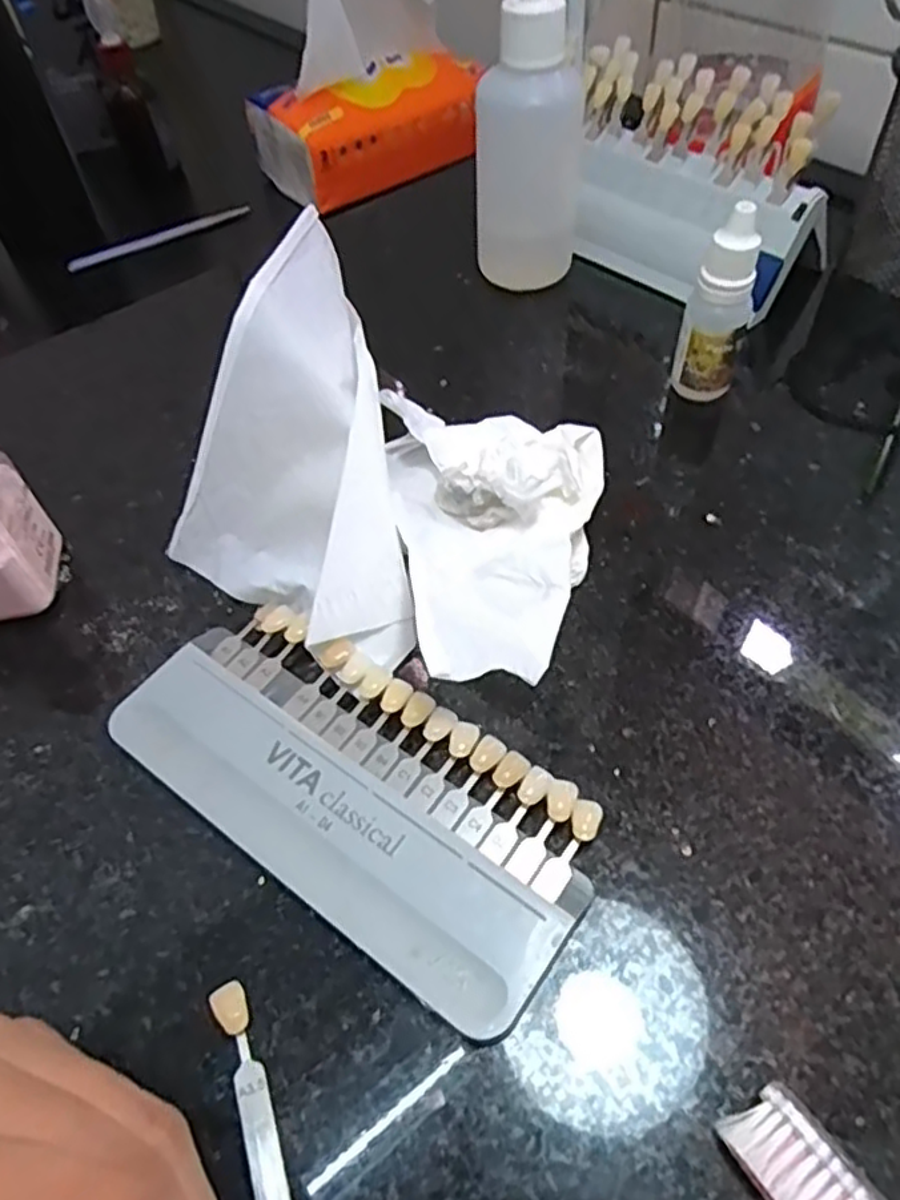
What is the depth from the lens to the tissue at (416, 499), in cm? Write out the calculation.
Edges: (217, 367), (581, 584)
True size across the line of sight ≈ 14.2 cm
Size in the image = √((581 - 217)² + (584 - 367)²) = 424 px
Focal length ≈ 770 px
Distance from the camera = focal length × true size / size in the image = 770 × 14.2 / 424 = 25.8 cm
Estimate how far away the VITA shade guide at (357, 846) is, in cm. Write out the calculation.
Edges: (190, 642), (559, 955)
True size across the line of sight ≈ 14.1 cm
Size in the image = √((559 - 190)² + (955 - 642)²) = 484 px
Distance from the camera = focal length × true size / size in the image = 770 × 14.1 / 484 = 22.4 cm
